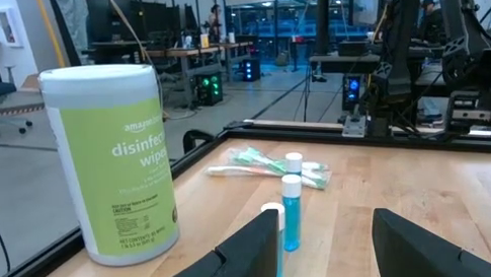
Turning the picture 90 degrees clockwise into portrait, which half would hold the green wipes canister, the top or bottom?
top
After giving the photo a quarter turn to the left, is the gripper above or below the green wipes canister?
above
